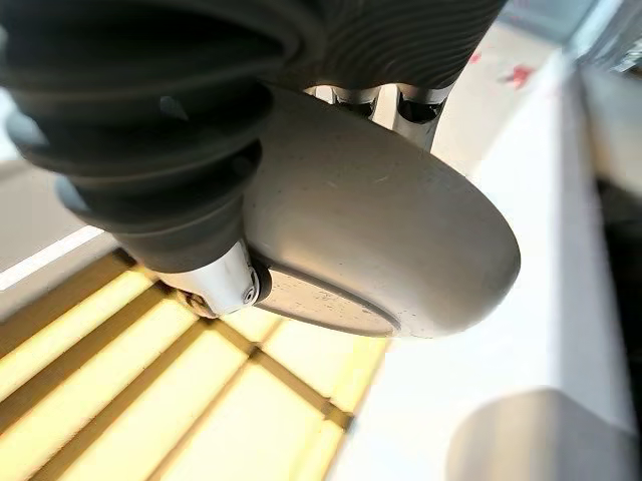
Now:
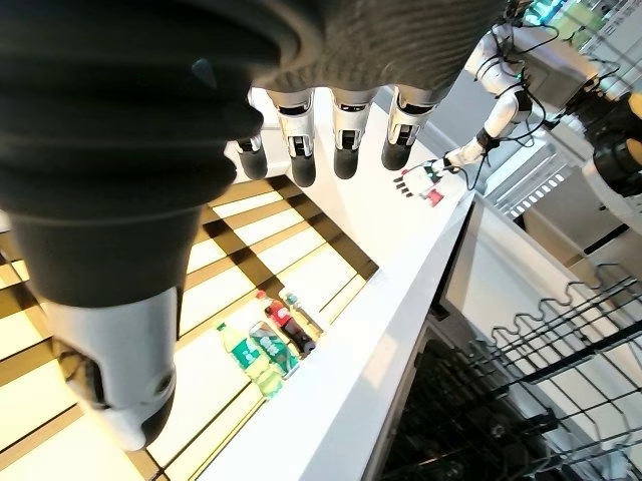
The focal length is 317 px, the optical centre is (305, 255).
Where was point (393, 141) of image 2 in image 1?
moved
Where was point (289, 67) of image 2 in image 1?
on the gripper
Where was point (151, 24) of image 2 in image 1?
on the gripper
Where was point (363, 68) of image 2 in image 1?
on the gripper
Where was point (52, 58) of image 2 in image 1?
on the gripper
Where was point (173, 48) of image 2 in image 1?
on the gripper
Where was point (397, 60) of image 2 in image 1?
on the gripper
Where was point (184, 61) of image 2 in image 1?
on the gripper
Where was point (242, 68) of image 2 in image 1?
on the gripper
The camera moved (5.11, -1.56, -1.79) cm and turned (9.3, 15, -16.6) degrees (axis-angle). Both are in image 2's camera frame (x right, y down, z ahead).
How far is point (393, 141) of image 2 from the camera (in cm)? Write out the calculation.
Same point in image 1: it moved, so can't triangulate
Estimated depth ≈ 14.5 cm
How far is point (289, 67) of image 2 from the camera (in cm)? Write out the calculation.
Same point in image 1: it moves with the camera, so can't triangulate
Estimated depth ≈ 7.1 cm
